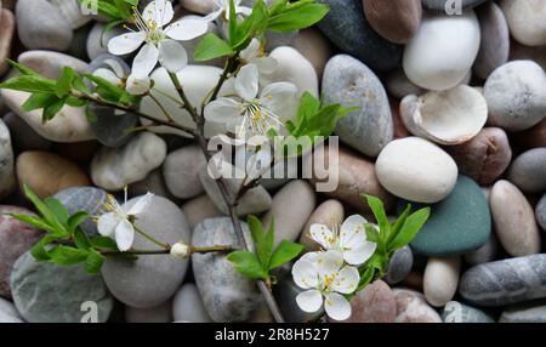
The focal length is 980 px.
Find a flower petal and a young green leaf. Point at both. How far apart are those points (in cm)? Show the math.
Flower petal: at (187, 29), depth ~ 27.1 cm
Young green leaf: at (410, 228), depth ~ 27.4 cm
Gap across the image ~ 8.3 cm
Depth gap = 27.4 - 27.1 = 0.3 cm
Straight-line distance = sqrt(gap across the image**2 + depth gap**2) = sqrt(8.3**2 + 0.3**2) = 8.3 cm
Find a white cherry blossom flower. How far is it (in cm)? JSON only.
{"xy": [252, 106], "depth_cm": 28.0}
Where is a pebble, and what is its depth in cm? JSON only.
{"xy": [151, 268], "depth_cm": 30.2}
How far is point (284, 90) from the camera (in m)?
0.282
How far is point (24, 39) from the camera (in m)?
0.310
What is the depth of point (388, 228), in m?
0.274
